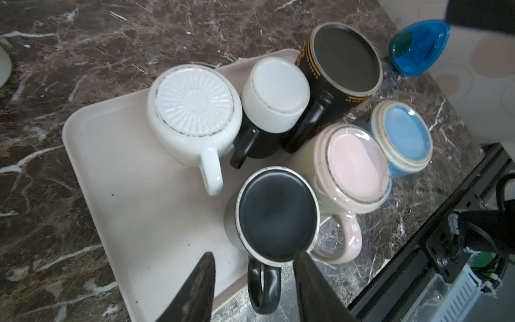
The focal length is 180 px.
(1) If you trim the photo inward from its left edge, which gets cut off first, the handle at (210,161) or the black mug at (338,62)?
Solution: The handle
(2) Measured horizontally, which is nearer the left border of the photo: the black mug or the handle?
Solution: The handle
(3) If one sentence says the tray at (158,219) is not left of centre and another says the tray at (158,219) is not right of centre, which sentence is correct, the first or the second?
Solution: The second
(4) Which way, right or left, is the wrong direction to pan the camera to centre the tray at (158,219)?
Solution: Right
